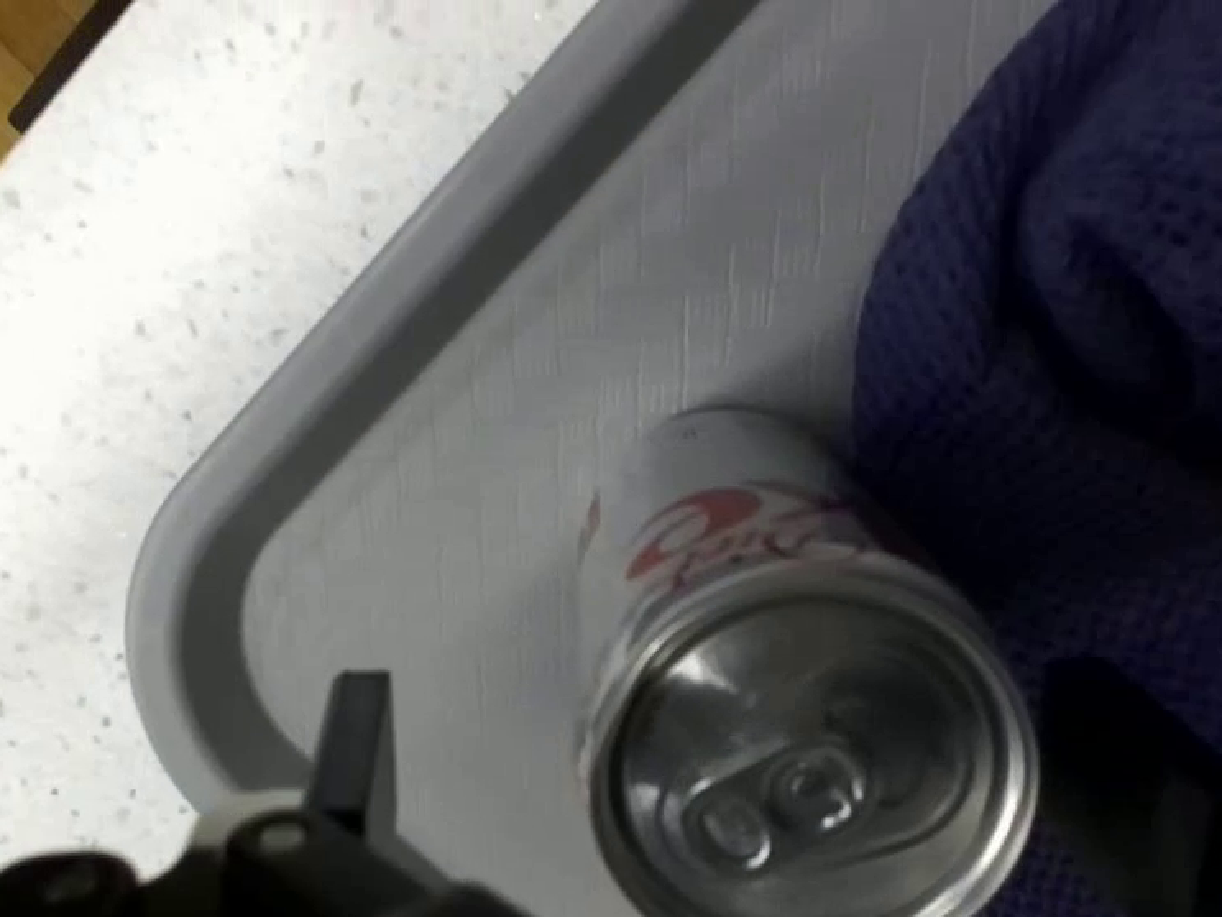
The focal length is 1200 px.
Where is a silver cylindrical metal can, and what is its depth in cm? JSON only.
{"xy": [803, 745], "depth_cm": 14.5}
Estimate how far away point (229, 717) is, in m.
0.258
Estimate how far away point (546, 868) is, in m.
0.273
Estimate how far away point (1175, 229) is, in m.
0.166
